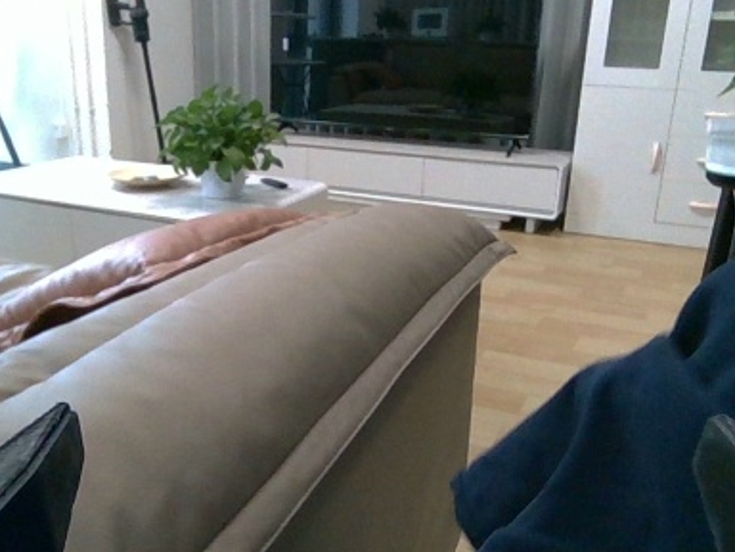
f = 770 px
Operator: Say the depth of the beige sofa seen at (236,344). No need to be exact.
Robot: The camera is 63 centimeters from the beige sofa seen at (236,344).
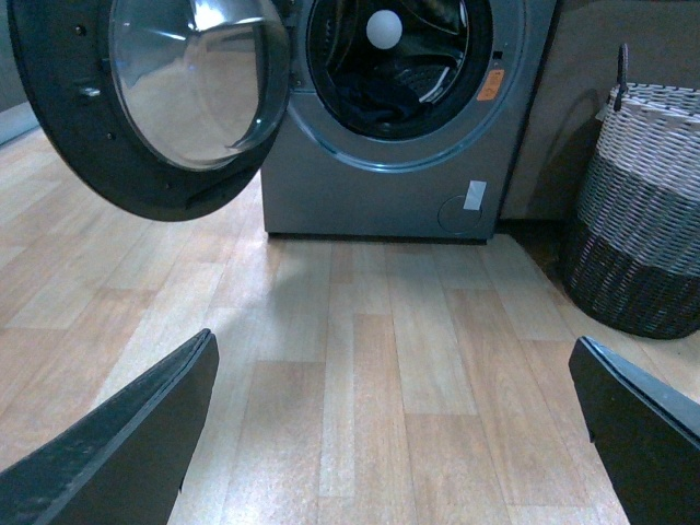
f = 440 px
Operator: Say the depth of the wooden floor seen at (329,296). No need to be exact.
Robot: The camera is 97 centimeters from the wooden floor seen at (329,296).
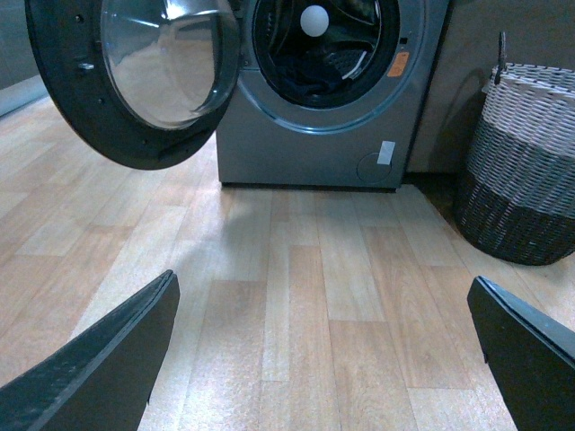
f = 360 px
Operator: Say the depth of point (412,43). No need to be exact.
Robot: The camera is 92 centimeters from point (412,43).
